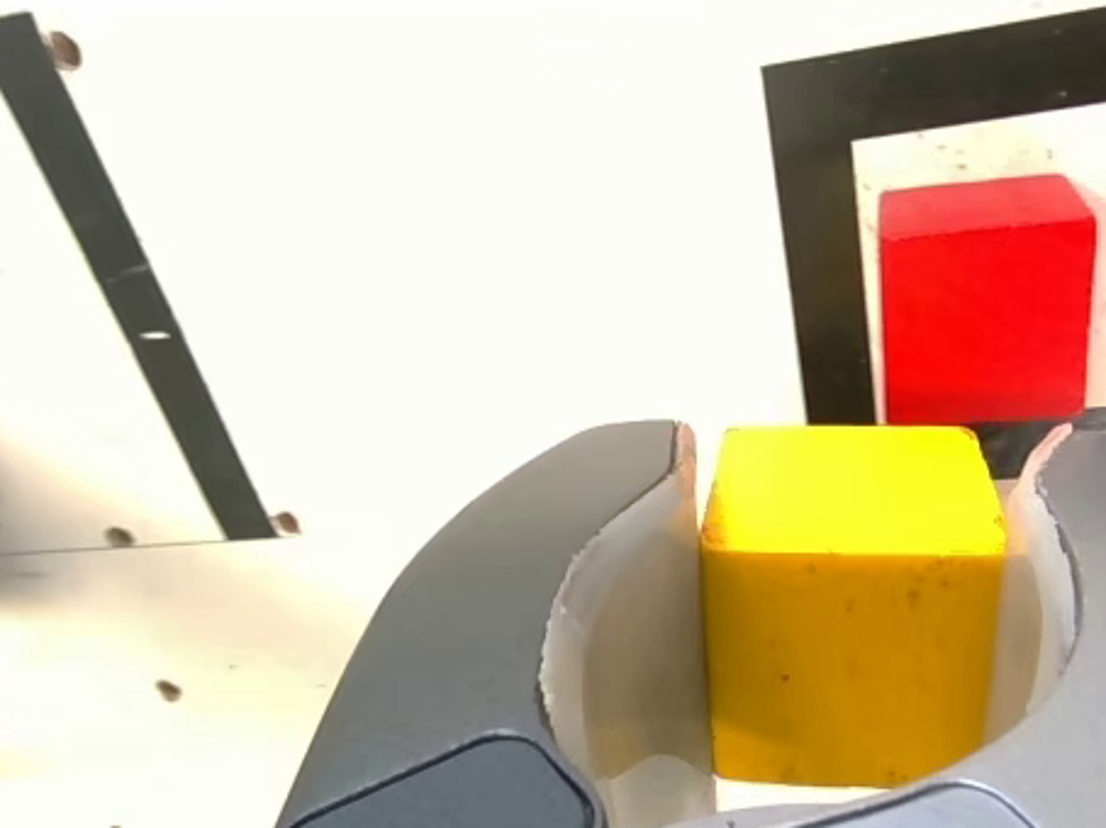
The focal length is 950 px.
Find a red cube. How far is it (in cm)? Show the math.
Pixel: (985, 261)
Opposite edges: (883, 299), (1090, 299)
Apparent span = 1090 - 883 = 207 px
Physical span ~ 3.8 cm
Depth = focal length * physical span / apparent span = 950 * 3.8 / 207 = 17.4 cm
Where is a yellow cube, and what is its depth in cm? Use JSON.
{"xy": [819, 651], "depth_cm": 11.3}
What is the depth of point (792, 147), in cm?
21.2
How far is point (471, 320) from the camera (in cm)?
24.8
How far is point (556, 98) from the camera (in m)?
0.216
